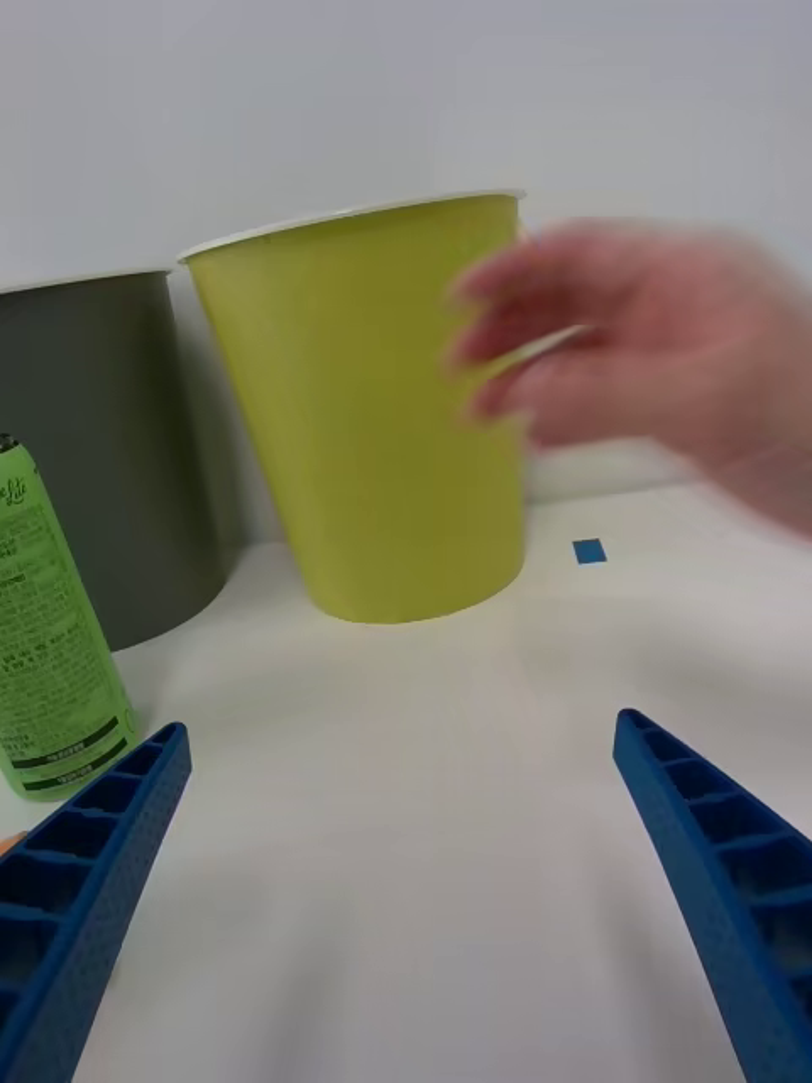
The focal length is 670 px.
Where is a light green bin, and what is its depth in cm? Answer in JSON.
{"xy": [378, 408], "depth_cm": 35.7}
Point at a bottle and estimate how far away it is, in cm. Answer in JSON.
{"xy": [51, 652], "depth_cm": 29.4}
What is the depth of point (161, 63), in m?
0.454
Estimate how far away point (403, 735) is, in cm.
31.6
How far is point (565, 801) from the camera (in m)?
0.262
